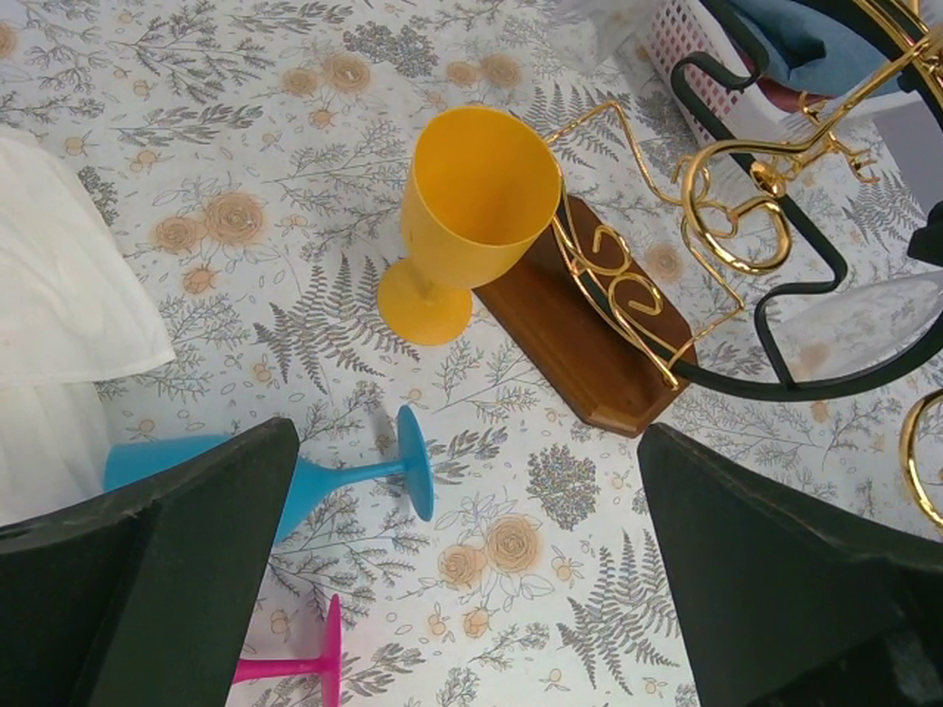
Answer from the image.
Where does the white cloth at (80, 323) sit, left or right, with respect to the gripper?
left
I want to know the distance between the gripper fingertips and the yellow goblet at (482, 187). In meters, please. Leave out the unit.
0.228
From where this photo was taken, how far away is the white cloth at (80, 323), in meters? Leave out the unit.
0.354
